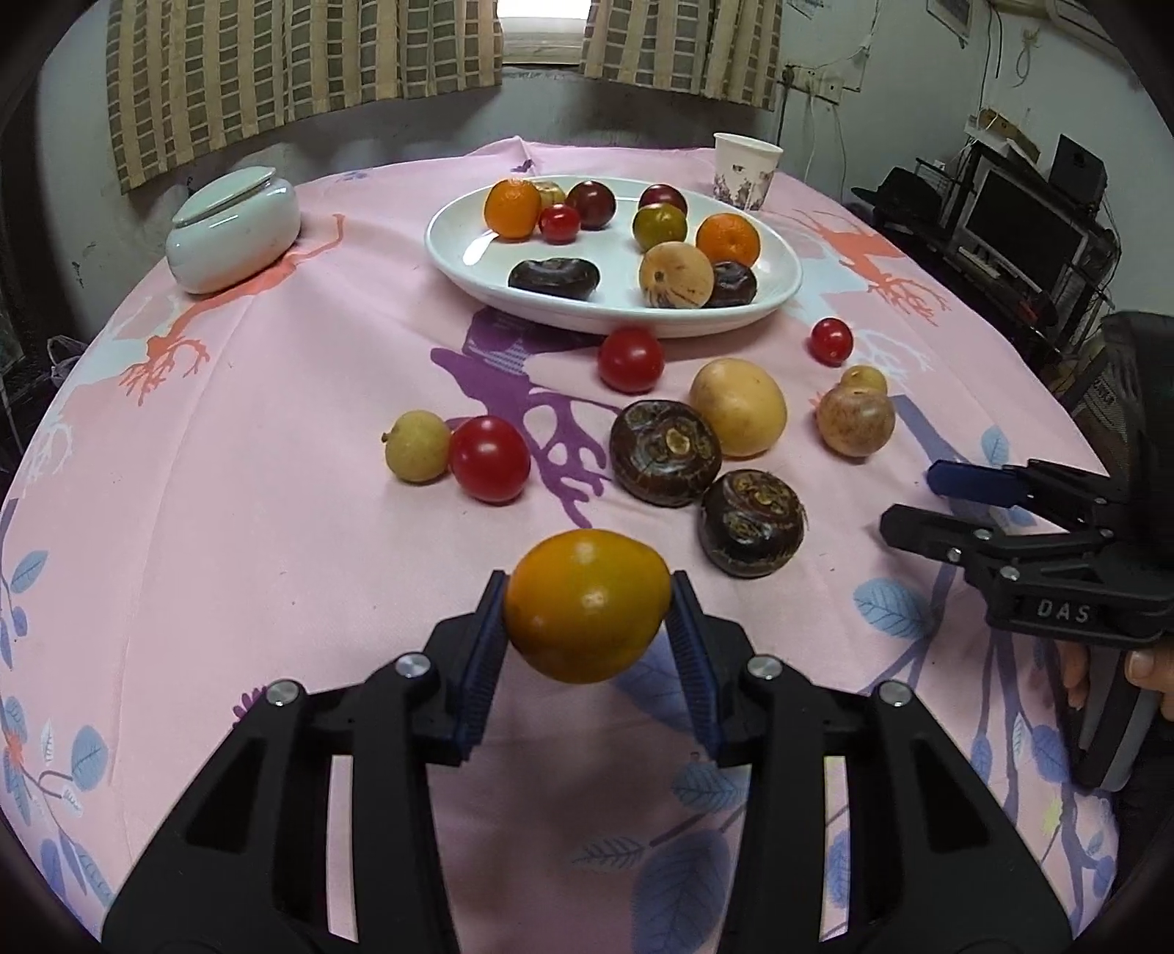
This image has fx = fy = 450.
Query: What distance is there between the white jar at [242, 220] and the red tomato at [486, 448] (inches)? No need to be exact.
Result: 13 inches
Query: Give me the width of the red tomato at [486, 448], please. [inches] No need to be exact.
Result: 1 inch
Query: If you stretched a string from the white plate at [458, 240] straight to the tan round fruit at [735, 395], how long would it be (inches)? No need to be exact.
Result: 9 inches
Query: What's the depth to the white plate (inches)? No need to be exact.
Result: 11 inches
